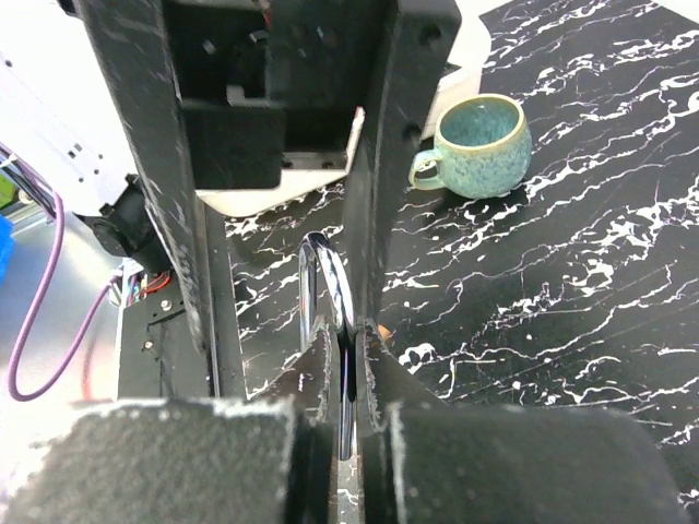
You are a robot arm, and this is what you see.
The teal mug, left of the hand or right of it?
Should be right.

how far do I still have to push forward to be even with the teal mug
Approximately 292 mm.

